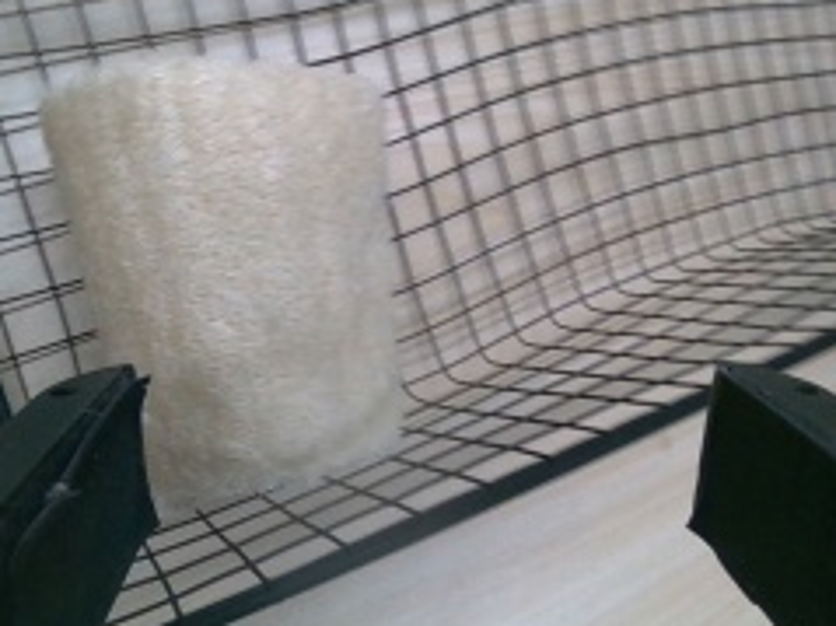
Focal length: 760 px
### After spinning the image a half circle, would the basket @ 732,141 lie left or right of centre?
left

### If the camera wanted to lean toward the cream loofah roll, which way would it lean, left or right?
left

